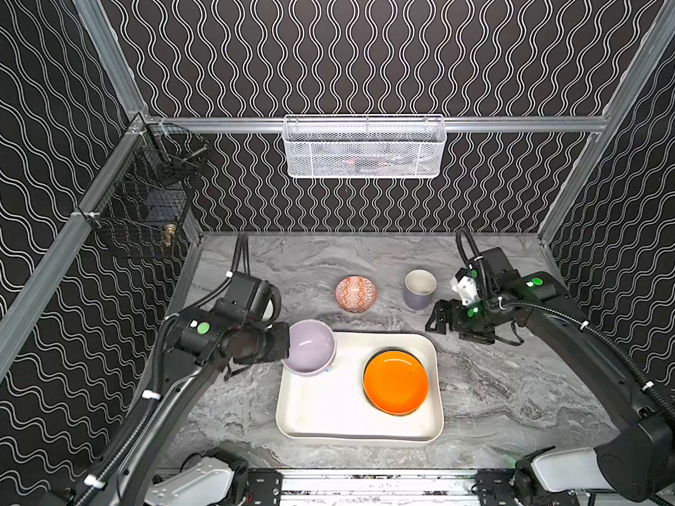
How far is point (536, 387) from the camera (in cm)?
90.0
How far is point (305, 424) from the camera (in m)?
0.84
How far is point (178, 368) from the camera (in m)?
0.45
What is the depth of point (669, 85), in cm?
78.0
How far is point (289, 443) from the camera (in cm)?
81.9
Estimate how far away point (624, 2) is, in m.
0.76
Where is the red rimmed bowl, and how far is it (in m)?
(358, 295), 1.056 m
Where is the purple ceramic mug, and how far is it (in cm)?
(420, 285), 105.0 cm
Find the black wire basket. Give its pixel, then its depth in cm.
(146, 203), 92.5 cm
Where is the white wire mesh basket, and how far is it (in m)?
(363, 146), 0.617 m
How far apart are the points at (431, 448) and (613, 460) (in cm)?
42.2
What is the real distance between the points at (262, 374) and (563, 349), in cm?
68.3
